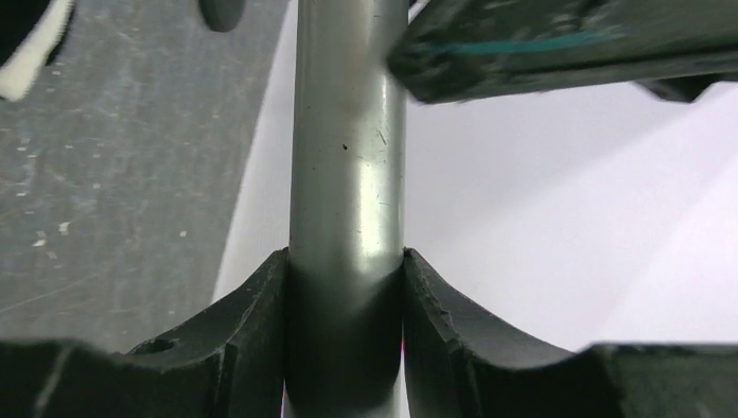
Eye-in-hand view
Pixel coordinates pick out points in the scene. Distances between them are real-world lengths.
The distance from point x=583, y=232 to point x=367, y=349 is 69.6 cm.
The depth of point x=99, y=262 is 39.7 cm.
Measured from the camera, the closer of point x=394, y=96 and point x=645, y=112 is point x=394, y=96.
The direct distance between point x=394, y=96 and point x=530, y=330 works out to 65.7 cm.
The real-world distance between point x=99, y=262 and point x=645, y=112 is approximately 81.6 cm.
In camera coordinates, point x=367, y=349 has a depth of 12.0 cm.
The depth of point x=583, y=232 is 73.0 cm.
